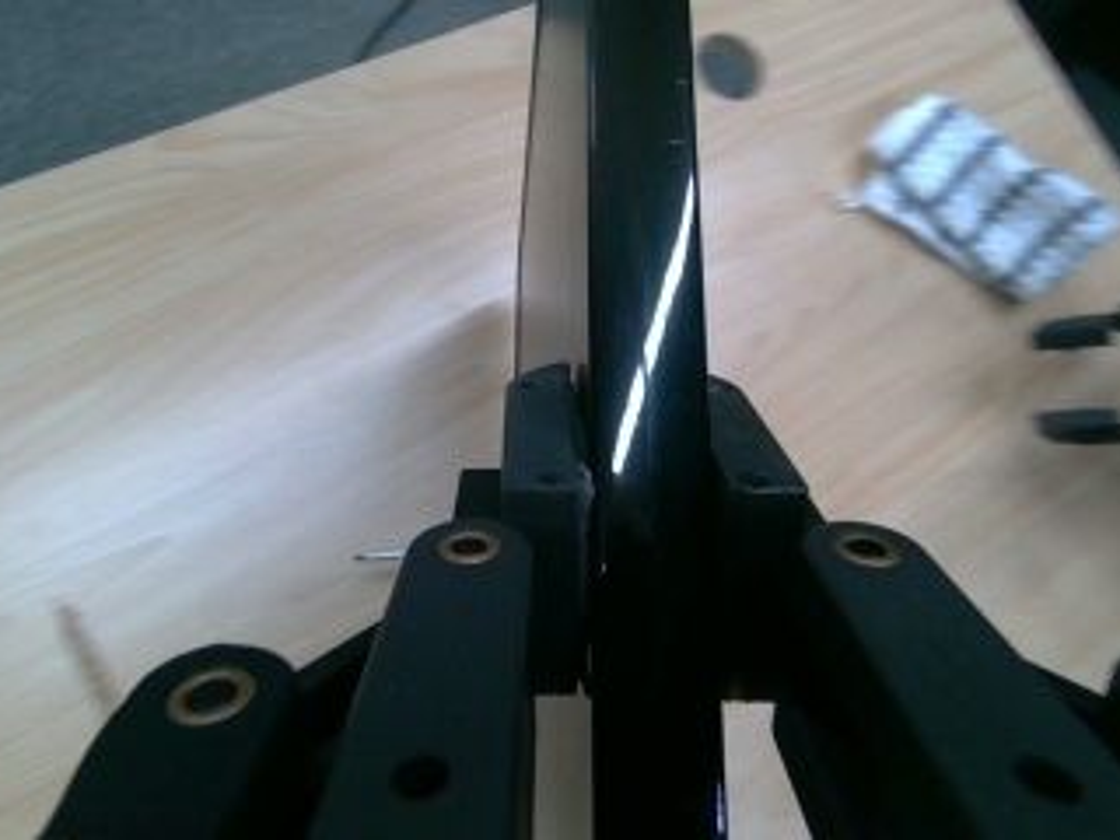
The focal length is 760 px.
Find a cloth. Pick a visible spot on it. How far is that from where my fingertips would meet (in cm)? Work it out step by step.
Where the fingertips would meet: pixel (611, 463), depth ≈ 11.2 cm
Cloth: pixel (999, 211), depth ≈ 47.7 cm
Ahead = object depth - fingertip depth = 47.7 - 11.2 = 36.5 cm
Right of the fingertips ≈ 28.2 cm
Down from the fingertips ≈ -13.7 cm
Distance = √(ahead² + right² + down²) = √(36.5² + 28.2² + (-13.7)²) = 48.1 cm
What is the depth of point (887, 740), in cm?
5.6
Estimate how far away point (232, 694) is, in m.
0.061
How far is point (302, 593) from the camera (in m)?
0.367
